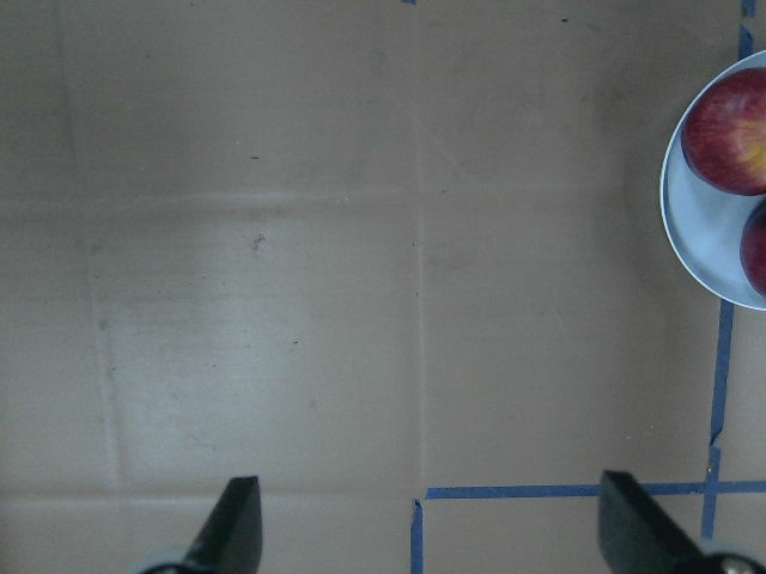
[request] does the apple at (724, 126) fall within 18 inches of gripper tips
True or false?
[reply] true
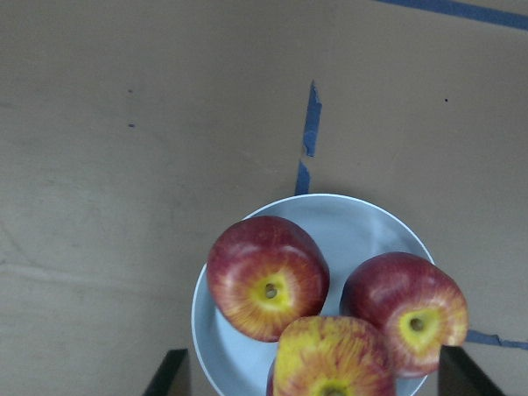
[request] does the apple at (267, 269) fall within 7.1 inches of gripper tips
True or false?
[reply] true
